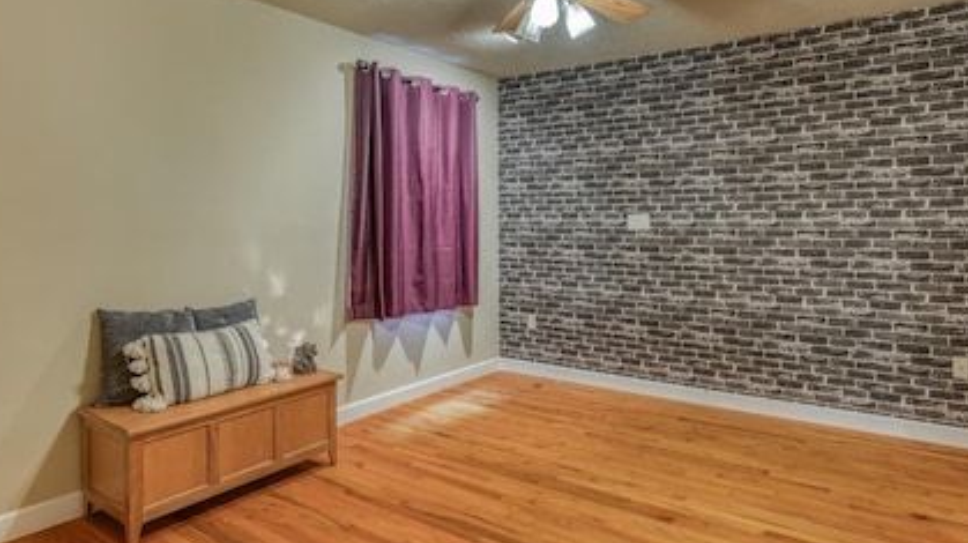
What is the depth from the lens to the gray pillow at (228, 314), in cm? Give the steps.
Edges: (192, 321), (258, 309)
Actual span across the view ≈ 34.5 cm
Apparent span = √((258 − 192)² + (321 − 309)²) = 67 px
Focal length ≈ 620 px
Distance from the camera = focal length × actual span ÷ apparent span = 620 × 34.5 ÷ 67 = 319.3 cm
